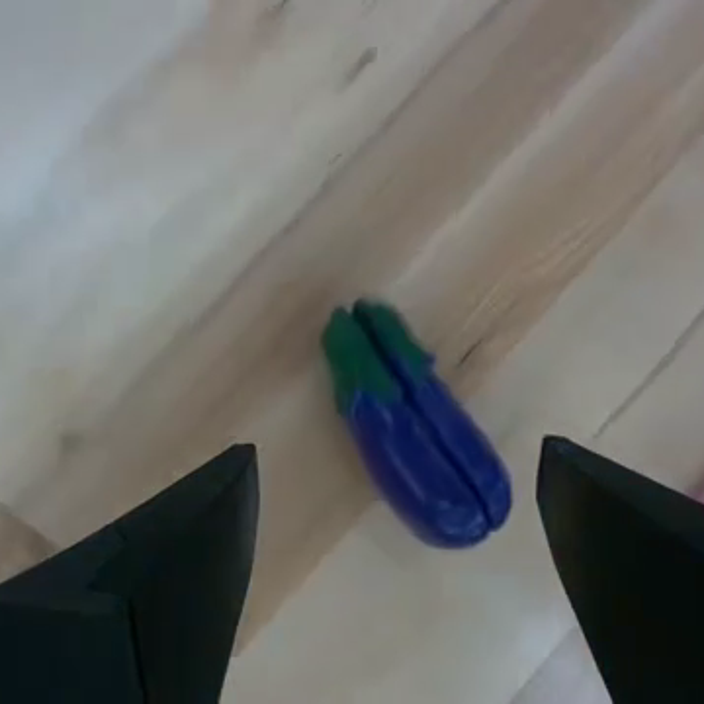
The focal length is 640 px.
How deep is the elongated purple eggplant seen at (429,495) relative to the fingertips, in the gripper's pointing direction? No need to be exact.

Something like 5 cm.

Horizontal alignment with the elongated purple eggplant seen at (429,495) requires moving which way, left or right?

Confirmed: right.

